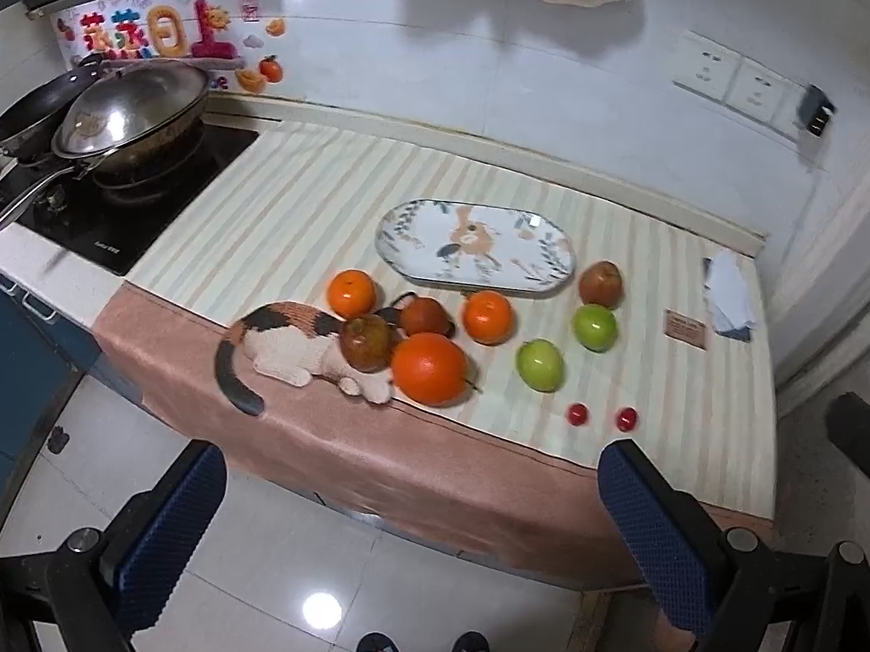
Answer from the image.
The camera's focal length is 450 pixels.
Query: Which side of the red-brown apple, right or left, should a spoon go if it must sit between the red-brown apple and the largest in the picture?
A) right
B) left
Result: B
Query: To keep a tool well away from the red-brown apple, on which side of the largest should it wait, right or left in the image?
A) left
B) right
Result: A
